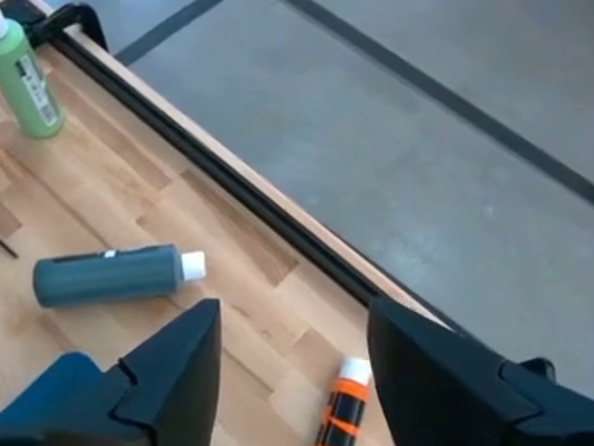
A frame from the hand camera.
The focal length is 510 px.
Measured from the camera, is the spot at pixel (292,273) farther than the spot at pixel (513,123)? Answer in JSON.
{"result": false}
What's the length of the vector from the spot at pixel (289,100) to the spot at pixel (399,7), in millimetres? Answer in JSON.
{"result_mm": 669}
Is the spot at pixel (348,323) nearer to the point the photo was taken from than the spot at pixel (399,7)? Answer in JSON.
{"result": true}
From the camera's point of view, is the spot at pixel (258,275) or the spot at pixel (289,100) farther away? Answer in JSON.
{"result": "spot at pixel (289,100)"}
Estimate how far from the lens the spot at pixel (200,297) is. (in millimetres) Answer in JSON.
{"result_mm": 519}
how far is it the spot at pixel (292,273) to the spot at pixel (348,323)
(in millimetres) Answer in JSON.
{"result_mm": 78}
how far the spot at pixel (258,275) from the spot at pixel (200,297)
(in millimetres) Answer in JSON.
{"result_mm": 65}
